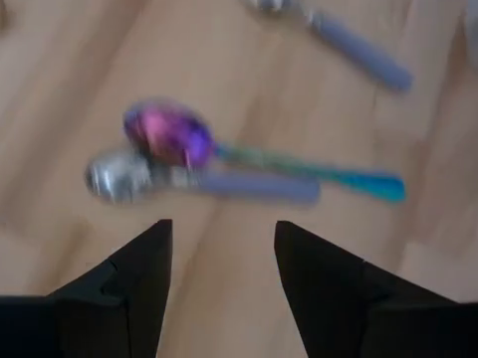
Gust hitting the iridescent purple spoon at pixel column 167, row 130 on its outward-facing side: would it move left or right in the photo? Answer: right
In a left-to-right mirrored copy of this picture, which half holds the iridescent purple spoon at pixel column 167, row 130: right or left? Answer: right
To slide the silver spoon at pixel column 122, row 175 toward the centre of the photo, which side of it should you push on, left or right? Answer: left
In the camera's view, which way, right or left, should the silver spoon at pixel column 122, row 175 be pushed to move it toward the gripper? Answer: right
